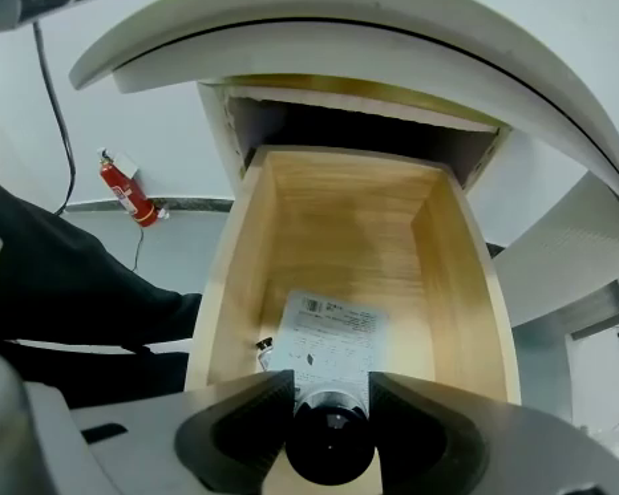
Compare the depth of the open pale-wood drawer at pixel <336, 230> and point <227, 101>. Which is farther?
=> open pale-wood drawer at pixel <336, 230>
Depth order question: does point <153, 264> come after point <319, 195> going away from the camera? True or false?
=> True
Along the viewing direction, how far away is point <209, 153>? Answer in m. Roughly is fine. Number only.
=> 0.77
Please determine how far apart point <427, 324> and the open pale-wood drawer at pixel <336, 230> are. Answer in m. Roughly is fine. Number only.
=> 0.16
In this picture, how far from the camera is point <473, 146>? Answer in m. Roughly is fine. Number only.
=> 0.17
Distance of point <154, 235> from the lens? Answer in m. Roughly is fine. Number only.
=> 0.98
